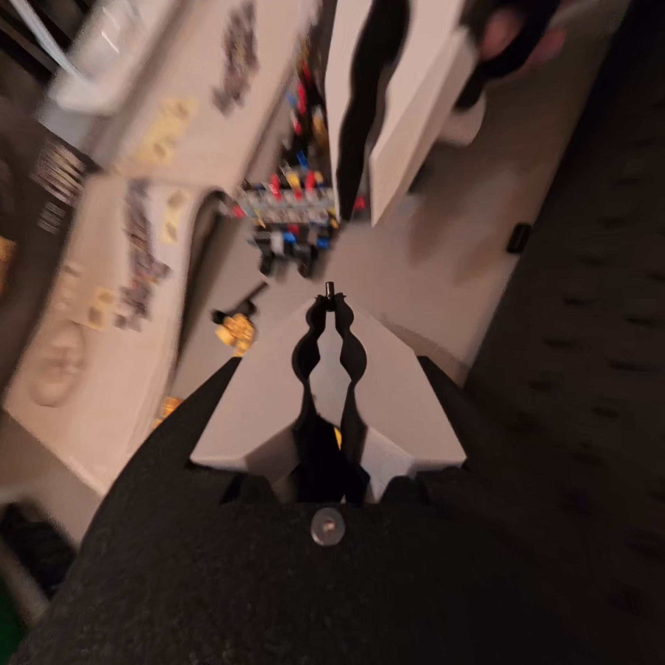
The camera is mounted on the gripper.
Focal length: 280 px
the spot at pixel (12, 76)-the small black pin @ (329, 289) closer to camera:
small black pin @ (329, 289)
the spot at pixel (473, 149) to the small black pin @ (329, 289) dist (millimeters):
141
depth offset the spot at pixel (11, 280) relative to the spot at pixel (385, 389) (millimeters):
202
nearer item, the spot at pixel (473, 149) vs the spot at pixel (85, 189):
spot at pixel (473, 149)
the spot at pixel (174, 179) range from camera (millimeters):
275
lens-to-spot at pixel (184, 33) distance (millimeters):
333
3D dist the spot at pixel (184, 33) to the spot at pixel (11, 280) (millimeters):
342
